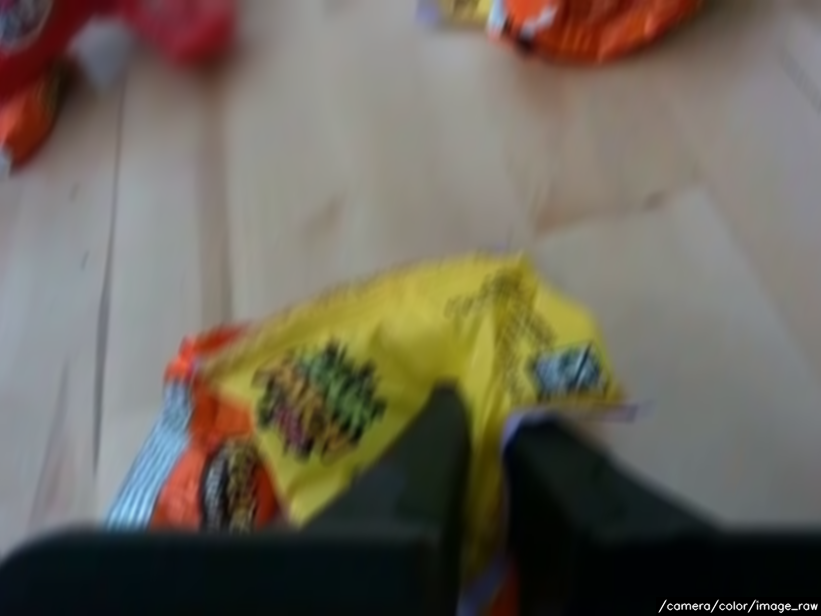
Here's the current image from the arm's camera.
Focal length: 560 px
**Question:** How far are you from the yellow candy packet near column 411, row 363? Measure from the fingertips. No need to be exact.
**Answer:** 2cm

